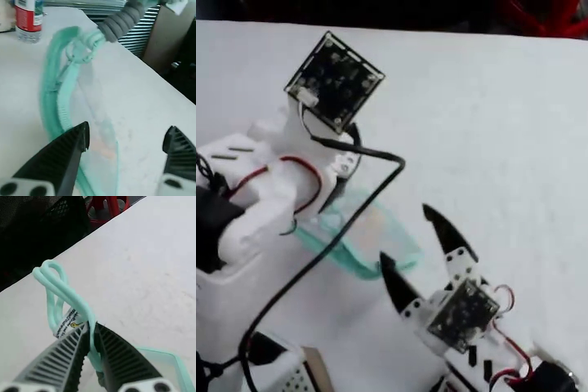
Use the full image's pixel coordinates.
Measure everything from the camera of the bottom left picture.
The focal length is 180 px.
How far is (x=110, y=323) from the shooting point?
381mm

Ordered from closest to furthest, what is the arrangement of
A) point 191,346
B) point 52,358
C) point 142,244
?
point 52,358, point 191,346, point 142,244

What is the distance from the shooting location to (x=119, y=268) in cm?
43.5

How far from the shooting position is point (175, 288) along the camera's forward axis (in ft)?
1.239

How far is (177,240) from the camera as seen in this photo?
0.426m

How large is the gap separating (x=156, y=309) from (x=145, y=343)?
74mm

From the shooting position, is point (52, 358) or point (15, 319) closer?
point (52, 358)

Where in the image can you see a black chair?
[20, 232]

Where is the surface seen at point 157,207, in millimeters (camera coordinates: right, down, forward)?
(158, -228, 488)

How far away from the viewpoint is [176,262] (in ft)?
1.319

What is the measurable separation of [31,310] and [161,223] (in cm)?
38.7

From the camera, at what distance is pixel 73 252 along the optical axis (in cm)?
50.1

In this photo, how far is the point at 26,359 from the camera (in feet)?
1.311

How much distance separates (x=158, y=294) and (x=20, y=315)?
32.9 centimetres

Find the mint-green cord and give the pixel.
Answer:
(54, 288)

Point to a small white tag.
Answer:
[66,321]

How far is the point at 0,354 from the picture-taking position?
0.422 meters

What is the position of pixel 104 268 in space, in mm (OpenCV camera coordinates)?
(16, -63, 447)

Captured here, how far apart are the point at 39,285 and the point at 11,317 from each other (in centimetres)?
10.4

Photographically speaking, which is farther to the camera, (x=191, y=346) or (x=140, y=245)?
(x=140, y=245)
